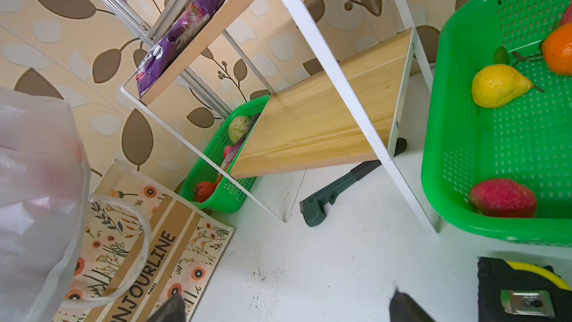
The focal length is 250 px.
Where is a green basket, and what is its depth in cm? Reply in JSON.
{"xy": [441, 163], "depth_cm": 27.5}
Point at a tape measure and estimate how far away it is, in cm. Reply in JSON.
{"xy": [531, 308], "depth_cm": 21.0}
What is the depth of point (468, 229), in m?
0.22
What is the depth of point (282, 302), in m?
0.42
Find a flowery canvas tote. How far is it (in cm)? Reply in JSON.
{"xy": [138, 270], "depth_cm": 49.2}
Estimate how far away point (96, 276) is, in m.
0.47
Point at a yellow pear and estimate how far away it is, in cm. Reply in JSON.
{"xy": [498, 86], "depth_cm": 33.3}
